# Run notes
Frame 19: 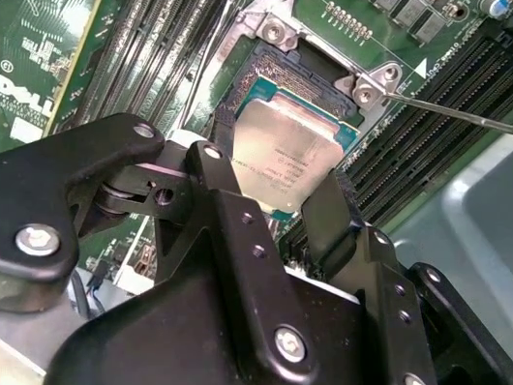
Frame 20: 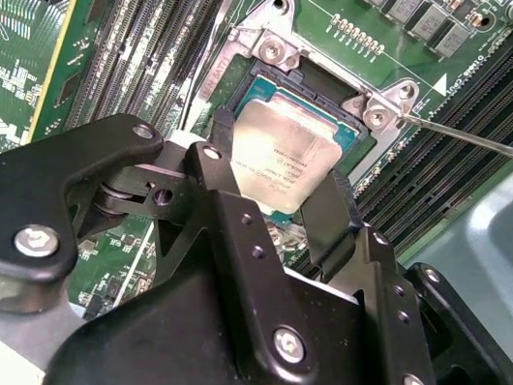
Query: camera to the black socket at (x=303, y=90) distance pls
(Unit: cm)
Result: 13.9 centimeters
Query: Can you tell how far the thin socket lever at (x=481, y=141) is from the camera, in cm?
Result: 11.0 centimeters
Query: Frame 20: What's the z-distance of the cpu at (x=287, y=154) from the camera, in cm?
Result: 14.5 centimeters
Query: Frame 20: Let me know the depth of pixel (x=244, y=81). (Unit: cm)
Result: 13.8 centimeters
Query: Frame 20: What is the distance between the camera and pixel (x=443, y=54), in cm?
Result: 12.9 centimeters
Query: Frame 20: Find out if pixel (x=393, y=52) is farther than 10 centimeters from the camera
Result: yes
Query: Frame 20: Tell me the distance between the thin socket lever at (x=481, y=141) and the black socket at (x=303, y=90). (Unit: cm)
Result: 6.0 centimeters
